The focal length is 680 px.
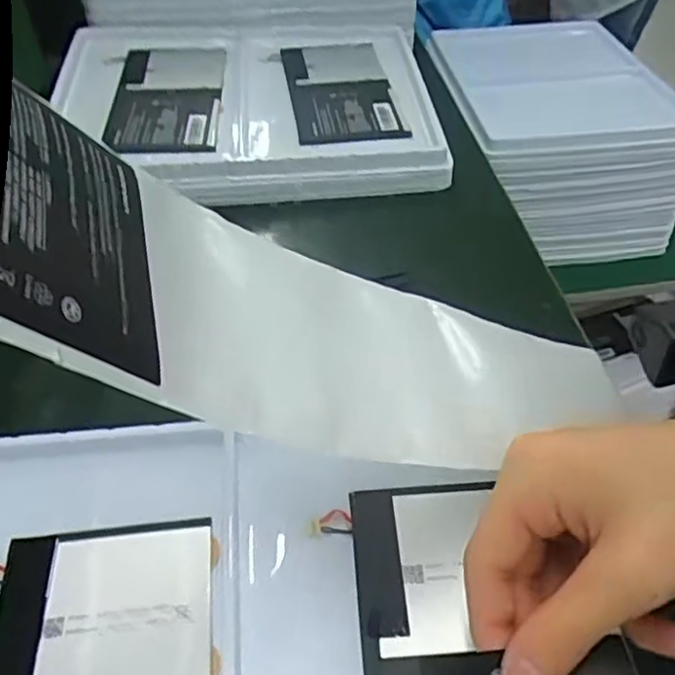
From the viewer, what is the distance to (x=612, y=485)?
235 mm

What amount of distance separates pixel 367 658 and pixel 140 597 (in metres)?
0.101

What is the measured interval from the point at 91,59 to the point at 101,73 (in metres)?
0.021

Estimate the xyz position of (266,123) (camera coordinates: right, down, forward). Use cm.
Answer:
(-5.8, -17.4, 55.2)

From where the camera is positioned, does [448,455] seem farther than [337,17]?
No

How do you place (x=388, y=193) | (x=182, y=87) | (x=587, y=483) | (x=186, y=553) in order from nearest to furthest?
1. (x=587, y=483)
2. (x=186, y=553)
3. (x=388, y=193)
4. (x=182, y=87)

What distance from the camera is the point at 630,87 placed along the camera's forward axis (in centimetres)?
86.3

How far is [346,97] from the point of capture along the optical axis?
1.916ft

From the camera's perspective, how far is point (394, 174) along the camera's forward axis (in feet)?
1.732

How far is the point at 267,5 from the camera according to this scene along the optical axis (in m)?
0.670

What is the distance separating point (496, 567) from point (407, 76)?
0.475 meters

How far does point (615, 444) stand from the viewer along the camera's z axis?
245mm

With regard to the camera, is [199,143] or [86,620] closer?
[86,620]

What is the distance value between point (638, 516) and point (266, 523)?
16.4cm

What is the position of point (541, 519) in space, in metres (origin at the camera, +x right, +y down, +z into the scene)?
(0.073, 0.066, 0.244)

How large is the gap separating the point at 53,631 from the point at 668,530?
0.245 meters

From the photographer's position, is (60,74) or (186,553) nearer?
(186,553)

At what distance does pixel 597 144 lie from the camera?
0.702 metres

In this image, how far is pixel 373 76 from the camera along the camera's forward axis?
620mm

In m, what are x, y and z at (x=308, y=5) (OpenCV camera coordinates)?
(-0.028, -0.328, 0.671)

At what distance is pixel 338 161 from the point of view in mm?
522

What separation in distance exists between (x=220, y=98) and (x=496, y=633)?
1.631ft

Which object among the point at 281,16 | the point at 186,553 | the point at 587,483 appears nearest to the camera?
the point at 587,483
